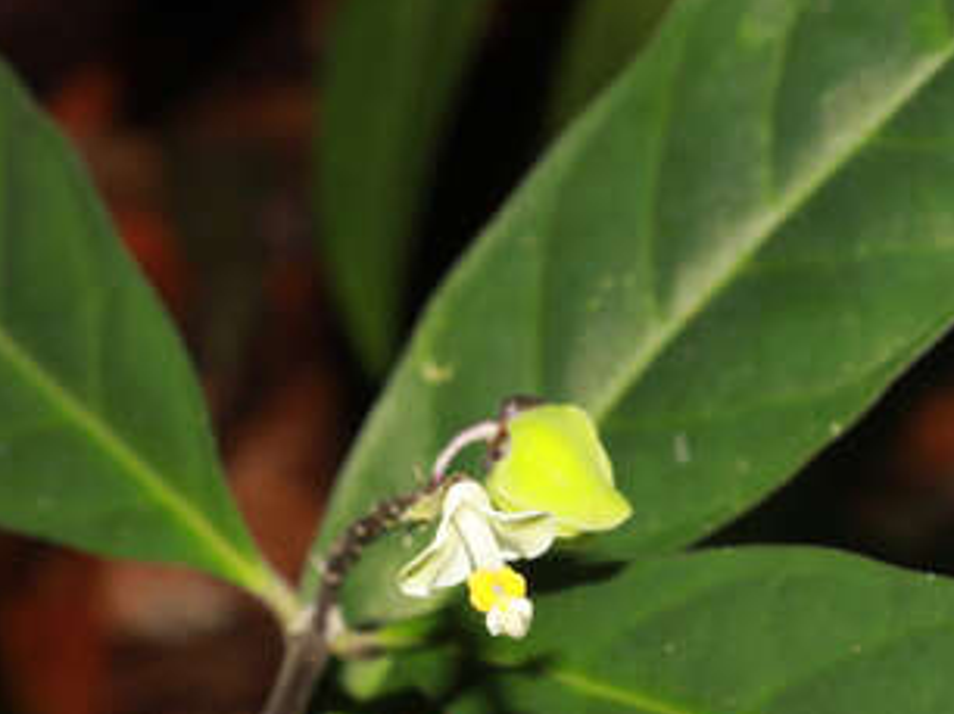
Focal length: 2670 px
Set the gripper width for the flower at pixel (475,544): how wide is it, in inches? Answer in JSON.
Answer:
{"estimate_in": 0.7}
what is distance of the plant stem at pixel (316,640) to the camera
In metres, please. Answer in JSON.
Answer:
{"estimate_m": 0.318}
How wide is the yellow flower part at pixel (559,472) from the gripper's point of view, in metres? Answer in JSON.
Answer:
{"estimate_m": 0.012}
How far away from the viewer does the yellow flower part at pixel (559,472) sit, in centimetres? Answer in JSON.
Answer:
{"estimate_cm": 27.7}
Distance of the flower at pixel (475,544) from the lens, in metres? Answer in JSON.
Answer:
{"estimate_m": 0.284}
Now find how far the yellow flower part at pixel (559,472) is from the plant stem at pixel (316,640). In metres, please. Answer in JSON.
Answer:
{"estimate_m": 0.054}
